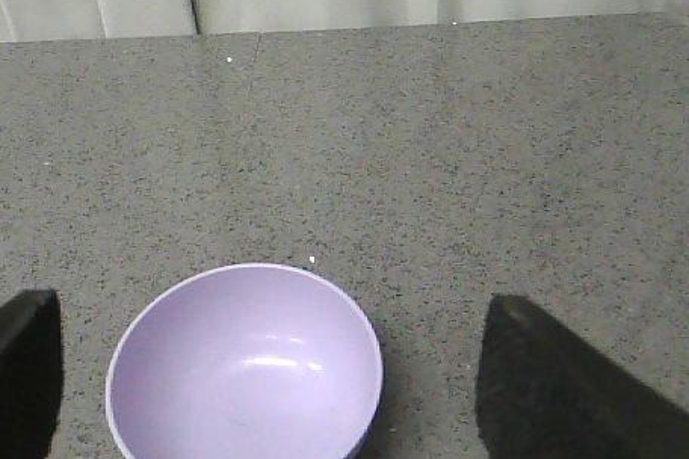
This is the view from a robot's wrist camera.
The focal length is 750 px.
find the forward offset of the round lavender plastic bowl from the fingertips along the tool axis Answer: around 24 centimetres
The round lavender plastic bowl is on the left or the right of the end effector? Answer: left
